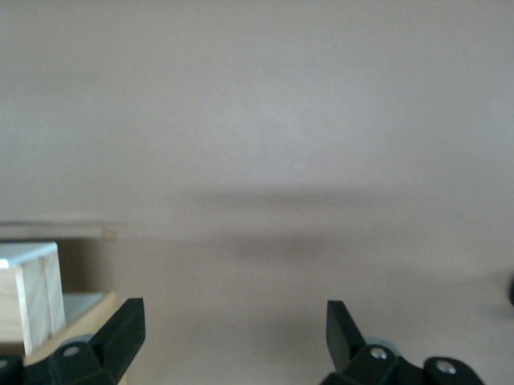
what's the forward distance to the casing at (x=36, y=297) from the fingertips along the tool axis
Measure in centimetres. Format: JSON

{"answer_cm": 23.7}

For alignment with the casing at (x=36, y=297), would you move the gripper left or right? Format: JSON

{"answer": "left"}

